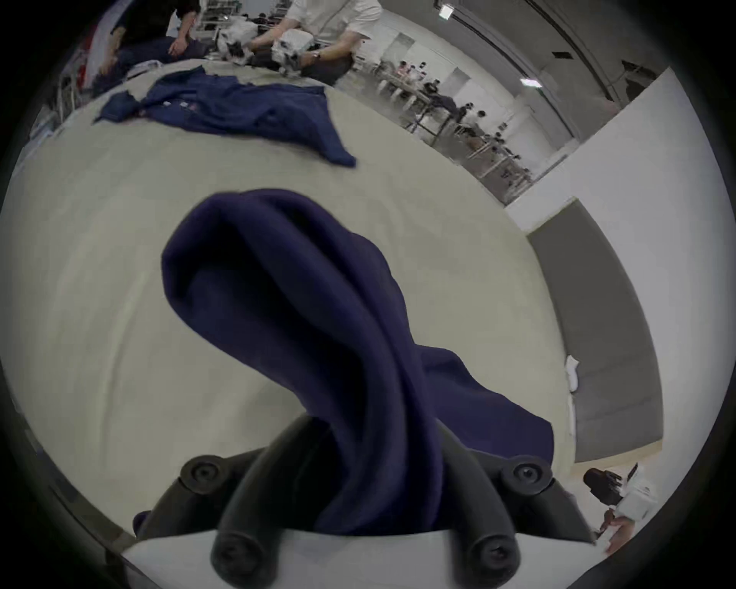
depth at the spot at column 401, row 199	366 millimeters
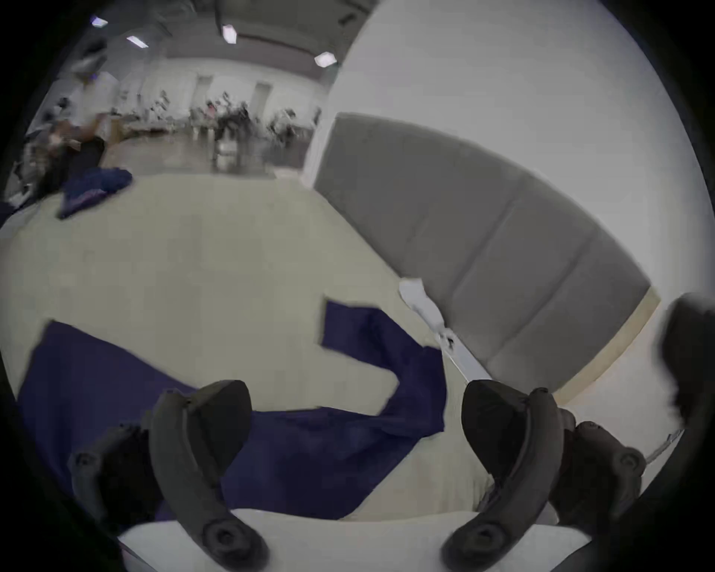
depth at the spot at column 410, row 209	510 millimeters
